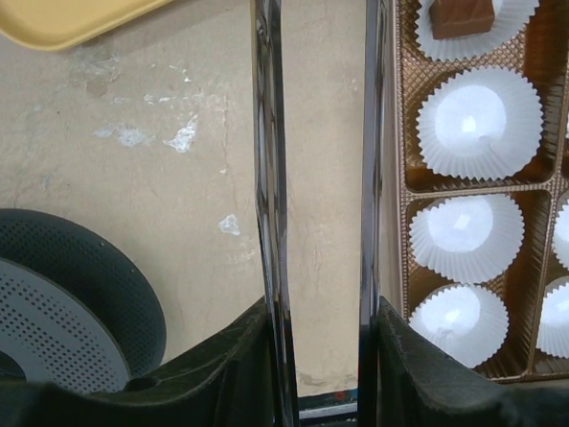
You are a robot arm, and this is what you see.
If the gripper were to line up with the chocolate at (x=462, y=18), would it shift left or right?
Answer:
Right
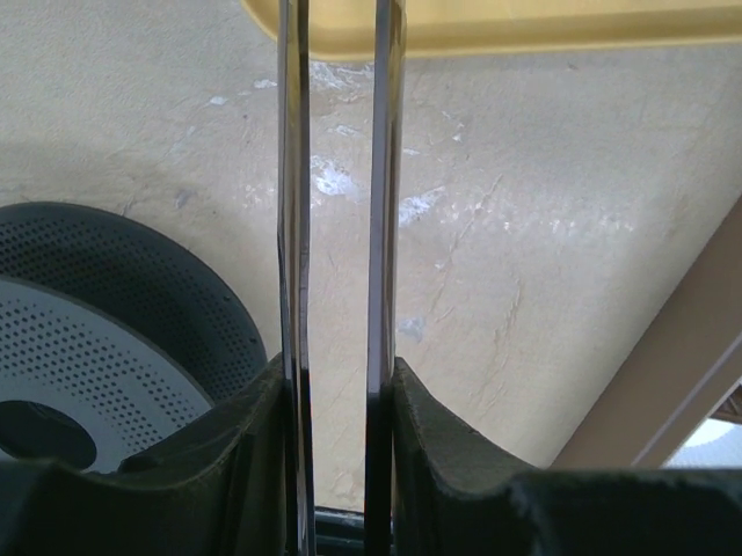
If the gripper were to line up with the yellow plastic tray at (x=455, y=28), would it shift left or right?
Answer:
Right
